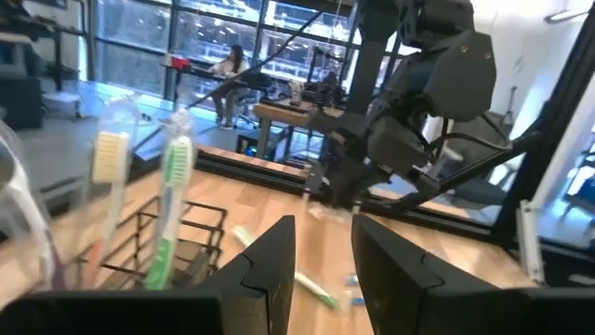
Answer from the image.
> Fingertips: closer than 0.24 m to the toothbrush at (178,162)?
yes
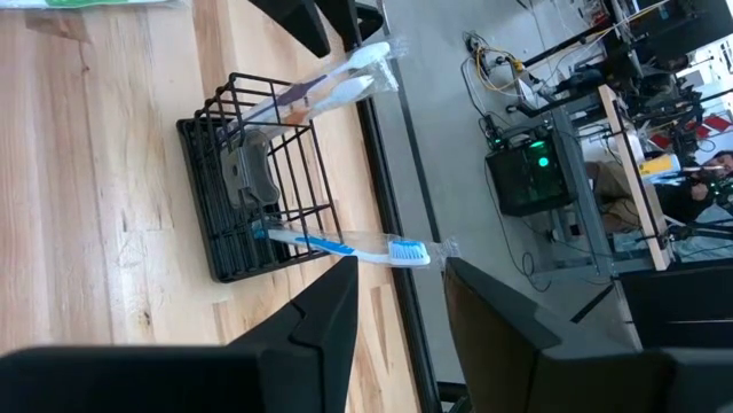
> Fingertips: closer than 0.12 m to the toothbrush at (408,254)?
no
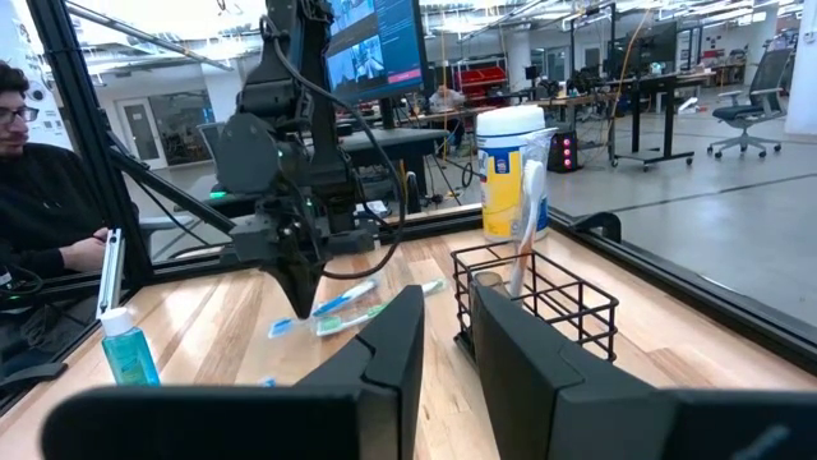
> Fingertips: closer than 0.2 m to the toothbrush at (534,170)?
no
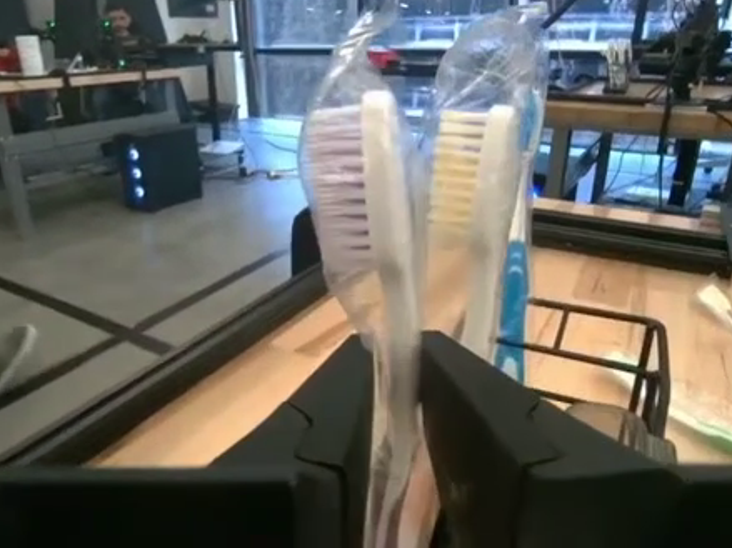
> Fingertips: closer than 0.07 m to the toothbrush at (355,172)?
yes
